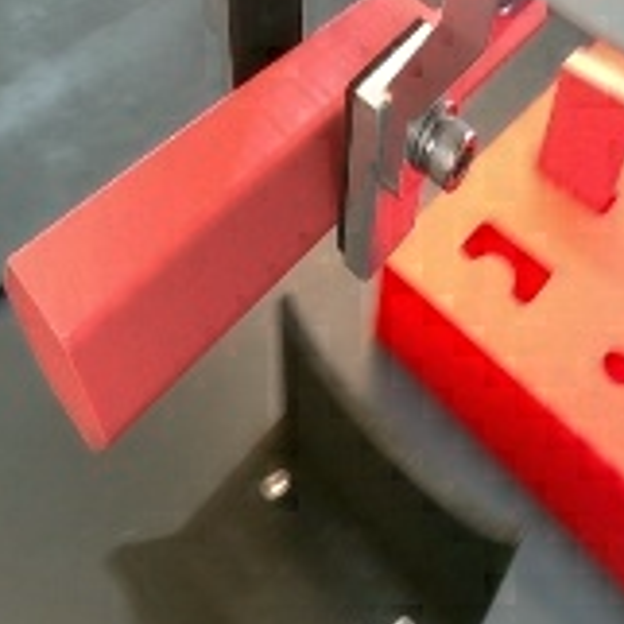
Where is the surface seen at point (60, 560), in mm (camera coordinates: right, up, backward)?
(-119, -88, -282)

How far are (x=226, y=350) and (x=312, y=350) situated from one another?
9.2 cm

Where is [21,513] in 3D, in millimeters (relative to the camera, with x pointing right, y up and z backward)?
(-144, -75, -293)

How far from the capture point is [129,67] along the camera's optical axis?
403mm

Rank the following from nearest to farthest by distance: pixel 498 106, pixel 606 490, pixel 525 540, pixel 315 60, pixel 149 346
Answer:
1. pixel 149 346
2. pixel 315 60
3. pixel 606 490
4. pixel 525 540
5. pixel 498 106

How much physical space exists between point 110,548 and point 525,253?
0.23 meters

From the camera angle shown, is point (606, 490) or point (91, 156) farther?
point (91, 156)

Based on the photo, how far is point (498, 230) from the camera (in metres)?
0.33

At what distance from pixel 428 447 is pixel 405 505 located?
6.2cm

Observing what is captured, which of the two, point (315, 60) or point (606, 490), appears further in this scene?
point (606, 490)

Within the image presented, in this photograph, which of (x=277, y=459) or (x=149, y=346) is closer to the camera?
(x=149, y=346)

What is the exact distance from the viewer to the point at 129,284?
10.9 centimetres

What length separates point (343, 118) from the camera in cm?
13.6

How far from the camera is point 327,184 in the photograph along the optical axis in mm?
140

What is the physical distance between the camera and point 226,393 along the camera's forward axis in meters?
0.33

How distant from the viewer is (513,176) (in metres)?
0.34

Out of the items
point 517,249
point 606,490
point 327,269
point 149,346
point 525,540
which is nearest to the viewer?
point 149,346

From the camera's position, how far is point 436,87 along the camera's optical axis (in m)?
0.13

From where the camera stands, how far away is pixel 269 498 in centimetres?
28.9

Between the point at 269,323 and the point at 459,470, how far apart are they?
0.12 m

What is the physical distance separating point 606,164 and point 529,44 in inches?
8.54

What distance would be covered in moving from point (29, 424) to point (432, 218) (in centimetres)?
23.1

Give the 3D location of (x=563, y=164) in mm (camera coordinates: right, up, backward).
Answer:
(137, 60, -333)
